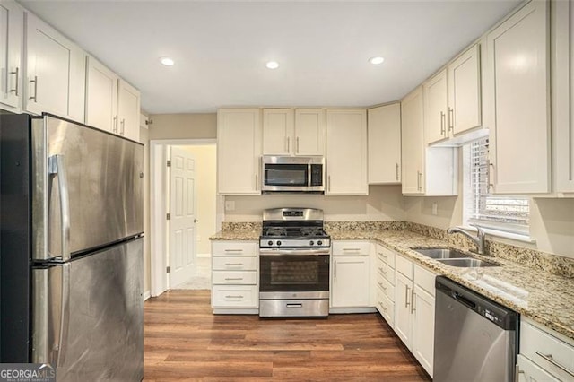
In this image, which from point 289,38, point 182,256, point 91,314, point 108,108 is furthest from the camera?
point 182,256

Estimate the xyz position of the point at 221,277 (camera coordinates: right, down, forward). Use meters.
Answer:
(-0.73, 0.95, 3.09)

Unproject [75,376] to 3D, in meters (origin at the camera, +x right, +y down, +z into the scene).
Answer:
(-1.02, 0.89, 1.35)

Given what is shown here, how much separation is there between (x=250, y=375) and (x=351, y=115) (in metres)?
2.85

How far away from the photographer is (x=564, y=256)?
1.59 metres

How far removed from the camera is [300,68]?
2314mm

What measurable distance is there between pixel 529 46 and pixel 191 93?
8.86 feet

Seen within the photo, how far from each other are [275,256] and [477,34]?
2497mm

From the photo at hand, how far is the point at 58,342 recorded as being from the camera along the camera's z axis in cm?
126

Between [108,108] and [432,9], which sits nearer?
[432,9]

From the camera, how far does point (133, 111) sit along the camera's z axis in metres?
2.67

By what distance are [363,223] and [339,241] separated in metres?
0.73

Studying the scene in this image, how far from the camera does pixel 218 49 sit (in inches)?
79.4

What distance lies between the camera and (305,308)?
3.03 metres

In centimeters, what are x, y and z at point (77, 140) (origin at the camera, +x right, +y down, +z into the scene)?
(-102, -25, 137)

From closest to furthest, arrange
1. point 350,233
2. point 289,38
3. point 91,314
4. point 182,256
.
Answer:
1. point 91,314
2. point 289,38
3. point 350,233
4. point 182,256

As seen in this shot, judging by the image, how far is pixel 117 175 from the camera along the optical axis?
1.66 meters

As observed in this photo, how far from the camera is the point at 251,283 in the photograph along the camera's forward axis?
308cm

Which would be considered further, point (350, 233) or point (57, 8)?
point (350, 233)

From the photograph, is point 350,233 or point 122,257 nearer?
point 122,257

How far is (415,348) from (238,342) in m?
1.51

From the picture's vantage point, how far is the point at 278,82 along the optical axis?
260 cm

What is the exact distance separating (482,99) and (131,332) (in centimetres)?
275
